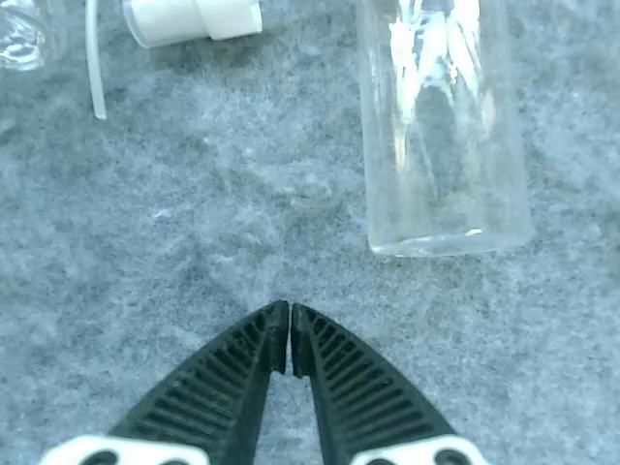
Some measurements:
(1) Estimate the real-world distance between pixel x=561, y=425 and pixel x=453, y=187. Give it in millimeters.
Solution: About 78 mm apart.
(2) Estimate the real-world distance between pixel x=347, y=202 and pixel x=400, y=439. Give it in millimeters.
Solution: About 78 mm apart.
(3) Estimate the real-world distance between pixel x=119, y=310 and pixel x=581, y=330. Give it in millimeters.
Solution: About 144 mm apart.
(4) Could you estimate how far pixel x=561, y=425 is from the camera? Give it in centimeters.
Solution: The camera is 12.9 cm from pixel x=561, y=425.
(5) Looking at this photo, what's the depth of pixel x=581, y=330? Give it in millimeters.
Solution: I'd say 132 mm.
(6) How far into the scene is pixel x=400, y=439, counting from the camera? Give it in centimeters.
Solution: I'd say 8.0 cm.
